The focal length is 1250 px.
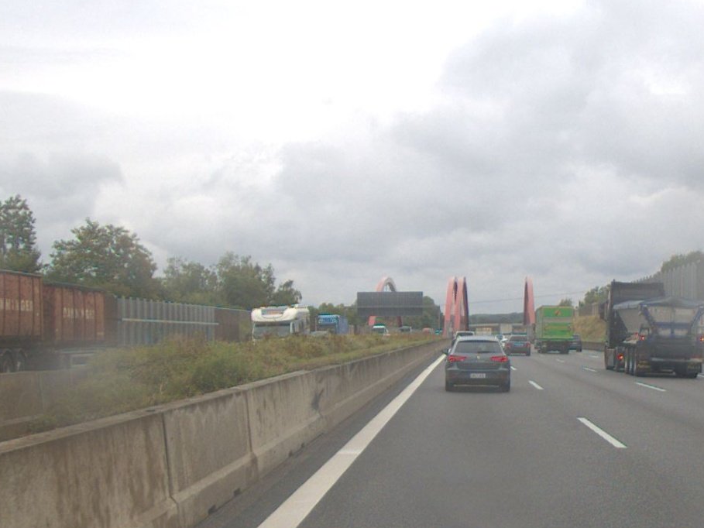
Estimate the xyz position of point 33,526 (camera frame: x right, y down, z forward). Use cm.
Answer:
(-155, 123, 630)

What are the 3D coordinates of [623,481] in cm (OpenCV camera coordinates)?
(285, 218, 1290)

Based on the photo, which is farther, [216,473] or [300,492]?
[300,492]

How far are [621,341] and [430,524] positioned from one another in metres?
46.4

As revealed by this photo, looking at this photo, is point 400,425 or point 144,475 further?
point 400,425

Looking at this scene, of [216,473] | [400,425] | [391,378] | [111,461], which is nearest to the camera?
[111,461]

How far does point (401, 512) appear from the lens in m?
10.7

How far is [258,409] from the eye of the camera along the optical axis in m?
13.2

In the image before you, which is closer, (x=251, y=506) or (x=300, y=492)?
(x=251, y=506)

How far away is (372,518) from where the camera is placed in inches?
413

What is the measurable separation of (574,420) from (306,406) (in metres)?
6.91

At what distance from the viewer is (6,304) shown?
1721 inches

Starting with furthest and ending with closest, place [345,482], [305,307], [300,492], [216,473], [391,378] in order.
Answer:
1. [305,307]
2. [391,378]
3. [345,482]
4. [300,492]
5. [216,473]

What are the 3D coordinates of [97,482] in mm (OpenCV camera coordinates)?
(-1479, 1225, 7469)

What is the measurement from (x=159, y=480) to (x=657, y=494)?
5.21 m

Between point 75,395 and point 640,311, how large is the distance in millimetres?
31917

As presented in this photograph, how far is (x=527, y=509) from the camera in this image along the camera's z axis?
10.8 m

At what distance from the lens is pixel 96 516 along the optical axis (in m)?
7.30

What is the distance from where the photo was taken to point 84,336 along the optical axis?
52584mm

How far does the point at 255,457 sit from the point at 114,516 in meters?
5.01

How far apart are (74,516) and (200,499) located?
9.88ft

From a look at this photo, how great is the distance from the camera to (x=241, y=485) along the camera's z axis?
1156 cm

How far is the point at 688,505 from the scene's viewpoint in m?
10.9
